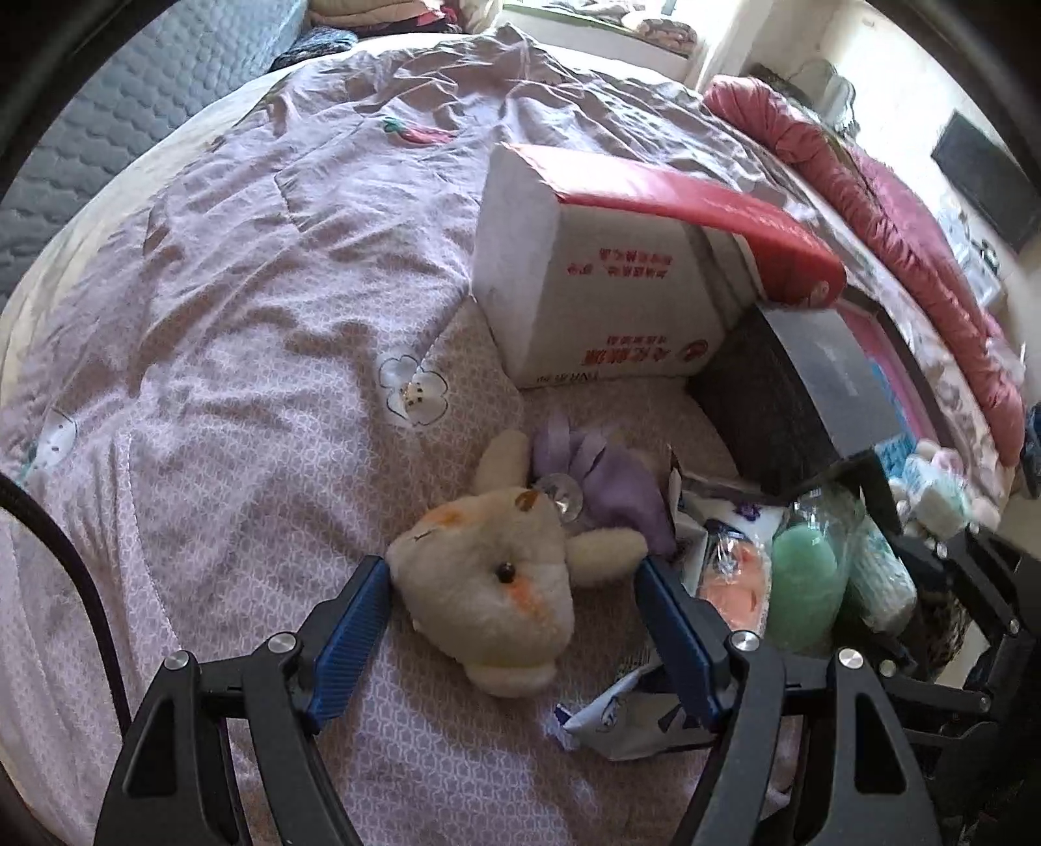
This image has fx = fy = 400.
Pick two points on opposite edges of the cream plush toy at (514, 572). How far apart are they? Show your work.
True span ≈ 4.8 cm
Edge pixels: (438, 507), (573, 623)
Span in the image = sqrt((573 - 438)^2 + (623 - 507)^2) = 178 px
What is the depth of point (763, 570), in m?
0.11
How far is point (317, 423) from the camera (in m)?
0.12
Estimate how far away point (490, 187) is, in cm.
13.5
